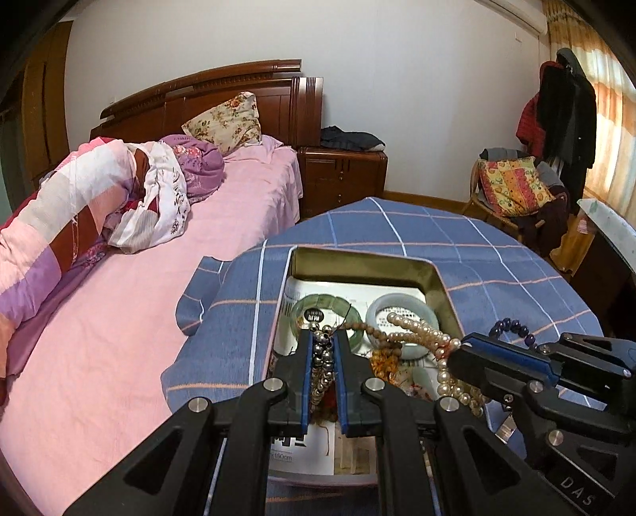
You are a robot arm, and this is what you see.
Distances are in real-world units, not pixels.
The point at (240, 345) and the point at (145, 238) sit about 21.5 in from each other.
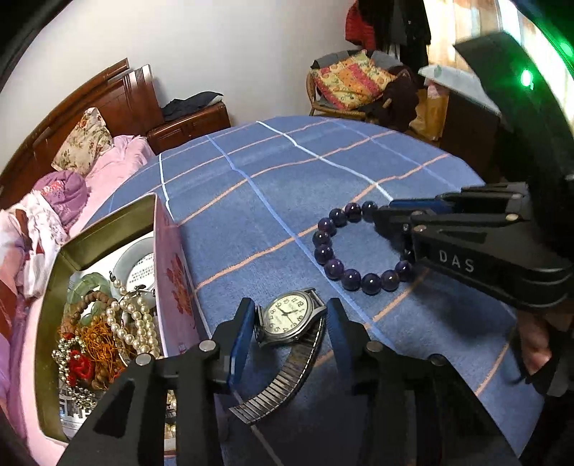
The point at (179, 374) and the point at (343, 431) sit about 3.5 in from each other.
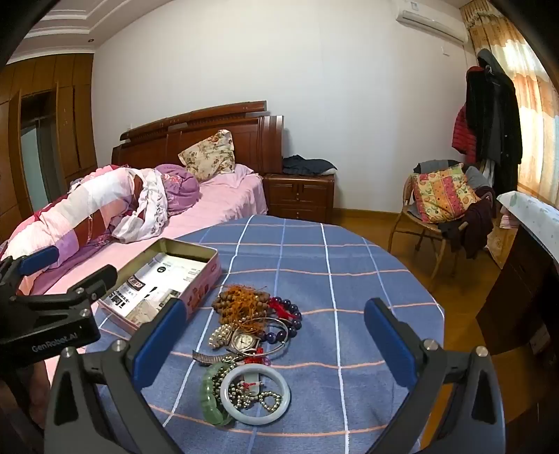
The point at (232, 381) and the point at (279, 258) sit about 9.9 in from each other.
